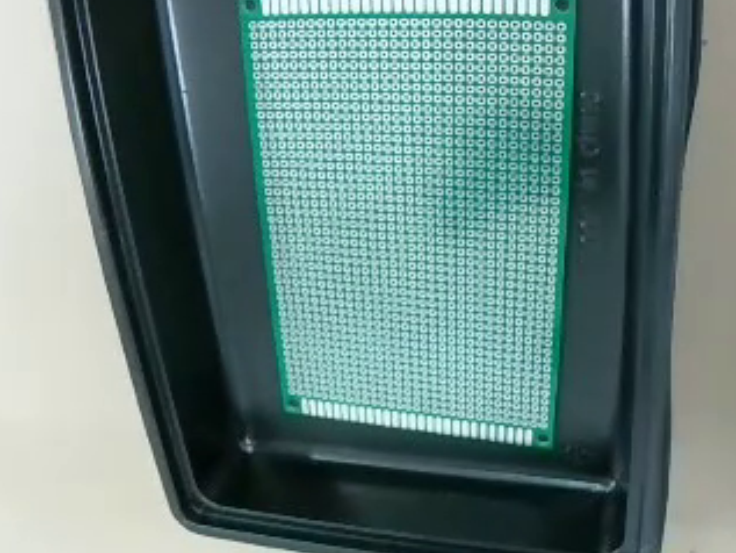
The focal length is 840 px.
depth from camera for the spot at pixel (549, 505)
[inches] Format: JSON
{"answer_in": 8.6}
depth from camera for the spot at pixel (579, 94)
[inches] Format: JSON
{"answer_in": 7.1}
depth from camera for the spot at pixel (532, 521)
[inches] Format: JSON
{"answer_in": 8.5}
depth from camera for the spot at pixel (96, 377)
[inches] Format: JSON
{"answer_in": 10.6}
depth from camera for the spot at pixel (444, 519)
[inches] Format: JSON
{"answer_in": 8.7}
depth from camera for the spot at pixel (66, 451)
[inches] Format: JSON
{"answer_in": 11.5}
